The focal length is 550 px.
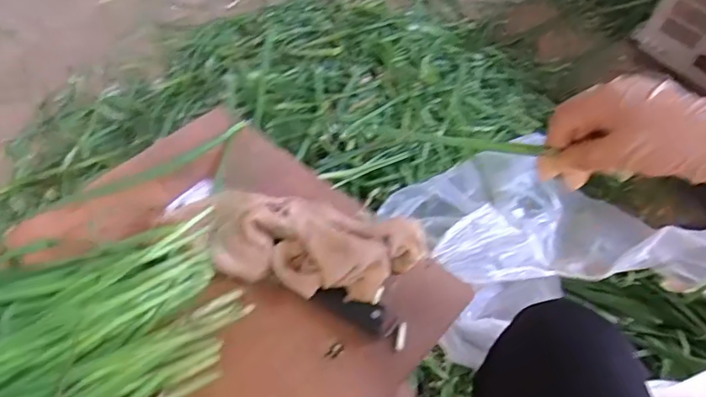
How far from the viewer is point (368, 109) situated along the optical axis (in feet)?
3.407

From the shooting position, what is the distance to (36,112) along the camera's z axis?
1230mm

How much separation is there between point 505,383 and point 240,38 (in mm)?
1159

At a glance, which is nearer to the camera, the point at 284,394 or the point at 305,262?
the point at 284,394

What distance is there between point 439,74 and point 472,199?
1.269ft

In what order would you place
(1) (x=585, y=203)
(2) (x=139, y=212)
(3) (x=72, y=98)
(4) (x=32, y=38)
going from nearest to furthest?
(2) (x=139, y=212) → (1) (x=585, y=203) → (3) (x=72, y=98) → (4) (x=32, y=38)

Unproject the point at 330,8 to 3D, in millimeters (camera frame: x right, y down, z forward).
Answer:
(-63, -532, 1550)

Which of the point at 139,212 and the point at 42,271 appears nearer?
the point at 42,271

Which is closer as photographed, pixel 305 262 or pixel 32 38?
pixel 305 262

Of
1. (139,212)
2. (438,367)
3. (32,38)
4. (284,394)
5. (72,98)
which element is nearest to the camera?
(284,394)

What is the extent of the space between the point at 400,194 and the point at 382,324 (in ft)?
1.234

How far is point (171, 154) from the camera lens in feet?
2.167

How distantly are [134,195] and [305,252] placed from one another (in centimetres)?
22.2

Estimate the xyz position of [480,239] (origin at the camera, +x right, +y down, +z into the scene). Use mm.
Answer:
(174, 56, 741)

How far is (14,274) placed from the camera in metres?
0.523

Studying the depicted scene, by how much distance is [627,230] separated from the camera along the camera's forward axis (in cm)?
87.6

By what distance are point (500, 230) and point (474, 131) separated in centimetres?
31.1

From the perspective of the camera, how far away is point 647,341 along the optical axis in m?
0.758

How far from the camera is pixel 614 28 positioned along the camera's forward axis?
1.558 m

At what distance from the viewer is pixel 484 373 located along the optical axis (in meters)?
0.520

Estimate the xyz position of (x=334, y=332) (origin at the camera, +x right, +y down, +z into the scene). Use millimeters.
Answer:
(-17, 124, 504)

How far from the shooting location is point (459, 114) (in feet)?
3.544

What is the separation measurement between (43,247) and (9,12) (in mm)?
1116
